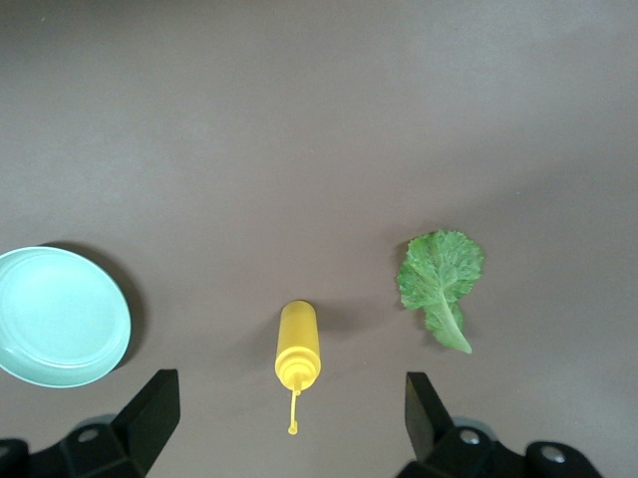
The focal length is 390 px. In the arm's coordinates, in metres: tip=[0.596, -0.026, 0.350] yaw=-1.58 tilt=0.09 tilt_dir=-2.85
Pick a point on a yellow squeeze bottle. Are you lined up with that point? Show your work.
Yellow squeeze bottle: pixel (297, 363)
Spot straight below the gripper: (302, 231)
Offset right in the picture ≈ -0.007 m
Offset up in the picture ≈ -0.109 m
Picture right, in the arm's axes = (cos(yaw), sin(yaw)) = (cos(-1.58), sin(-1.58)) = (-0.009, -1.000)
Picture up, in the arm's axes = (-sin(yaw), cos(yaw)) = (1.000, -0.009)
Move = offset right × picture right + offset up × picture up = -0.007 × (-0.009, -1.000) + (-0.109) × (1.000, -0.009) = (-0.109, 0.008) m
New position = tip + move = (0.596, -0.026) + (-0.109, 0.008) = (0.487, -0.018) m
Distance to move = √((-0.109)² + 0.008²) = 0.109 m
Lined up (within 0.02 m)? 0.109 ≥ 0.02, so no
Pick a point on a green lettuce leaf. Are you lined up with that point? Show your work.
Green lettuce leaf: pixel (440, 271)
Spot straight below the gripper: (302, 231)
Offset right in the picture ≈ 0.179 m
Offset up in the picture ≈ -0.053 m
Picture right, in the arm's axes = (cos(yaw), sin(yaw)) = (cos(-1.58), sin(-1.58)) = (-0.009, -1.000)
Picture up, in the arm's axes = (-sin(yaw), cos(yaw)) = (1.000, -0.009)
Move = offset right × picture right + offset up × picture up = 0.179 × (-0.009, -1.000) + (-0.053) × (1.000, -0.009) = (-0.055, -0.179) m
New position = tip + move = (0.596, -0.026) + (-0.055, -0.179) = (0.541, -0.205) m
Distance to move = √((-0.055)² + (-0.179)²) = 0.187 m
Lined up (within 0.02 m)? 0.187 ≥ 0.02, so no
